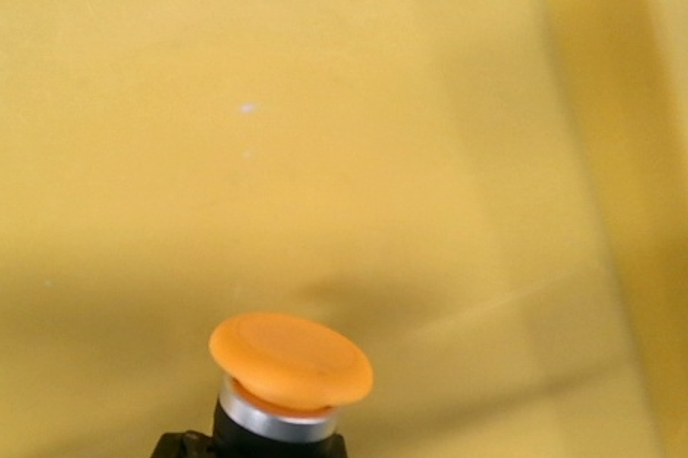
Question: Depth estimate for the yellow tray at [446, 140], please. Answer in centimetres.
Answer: 15.5

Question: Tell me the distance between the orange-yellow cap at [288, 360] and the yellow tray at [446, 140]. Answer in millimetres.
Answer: 75

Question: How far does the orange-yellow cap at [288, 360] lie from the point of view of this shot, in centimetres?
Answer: 13.0

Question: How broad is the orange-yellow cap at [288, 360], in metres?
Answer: 0.038

